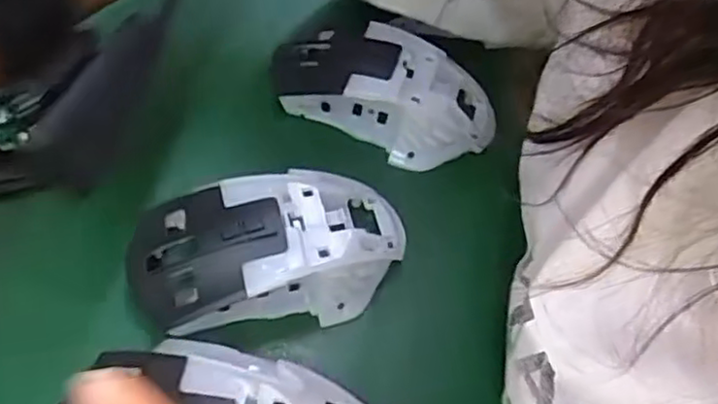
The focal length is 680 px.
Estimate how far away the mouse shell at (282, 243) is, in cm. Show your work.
Endpoints: (125, 260), (406, 241)
True size ~ 11.7 cm
Size in the image = sqrt((406 - 125)**2 + (260 - 241)**2) = 282 px
Distance from the camera = focal length * true size / size in the image = 680 * 11.7 / 282 = 28.2 cm
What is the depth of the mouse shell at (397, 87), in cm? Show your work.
Endpoints: (282, 43), (489, 146)
True size ~ 11.6 cm
Size in the image = sqrt((489 - 282)**2 + (146 - 43)**2) = 231 px
Distance from the camera = focal length * true size / size in the image = 680 * 11.6 / 231 = 34.1 cm
